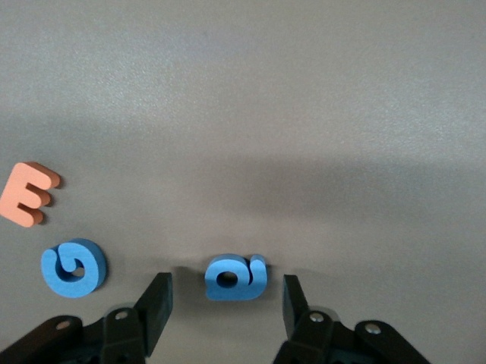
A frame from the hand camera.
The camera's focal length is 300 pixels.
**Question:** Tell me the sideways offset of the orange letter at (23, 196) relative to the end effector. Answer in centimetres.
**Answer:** To line the gripper up with the orange letter at (23, 196), it needs to move 10.5 centimetres to the left.

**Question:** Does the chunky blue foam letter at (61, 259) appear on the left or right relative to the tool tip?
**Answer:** In this image, the chunky blue foam letter at (61, 259) sits on the gripper's left.

